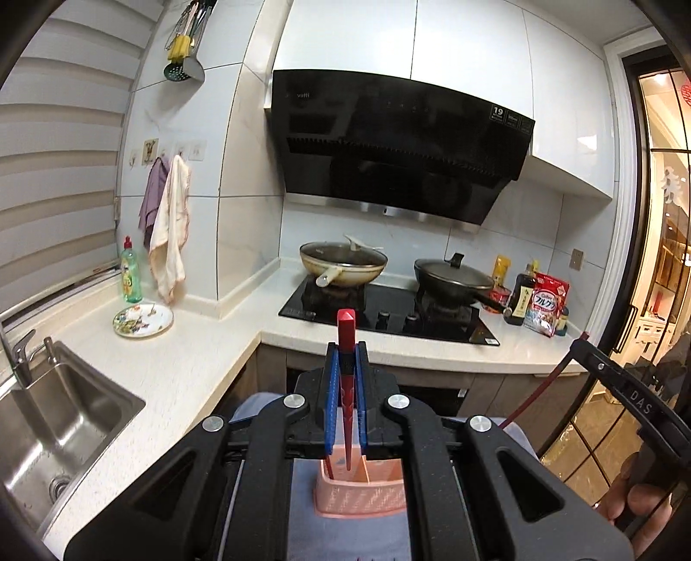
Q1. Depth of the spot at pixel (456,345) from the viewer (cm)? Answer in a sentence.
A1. The camera is separated from the spot at pixel (456,345) by 77.7 cm.

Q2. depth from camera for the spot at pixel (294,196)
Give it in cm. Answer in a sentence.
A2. From the lens, the spot at pixel (294,196) is about 113.5 cm away.

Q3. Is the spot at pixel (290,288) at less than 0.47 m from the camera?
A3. no

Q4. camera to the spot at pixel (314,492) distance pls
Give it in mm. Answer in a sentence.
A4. The spot at pixel (314,492) appears at a camera distance of 338 mm.

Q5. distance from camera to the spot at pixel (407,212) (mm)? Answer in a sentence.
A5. The spot at pixel (407,212) has a depth from the camera of 1097 mm.

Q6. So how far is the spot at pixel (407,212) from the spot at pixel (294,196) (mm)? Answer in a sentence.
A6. A string stretched from the spot at pixel (407,212) to the spot at pixel (294,196) would measure 503 mm.

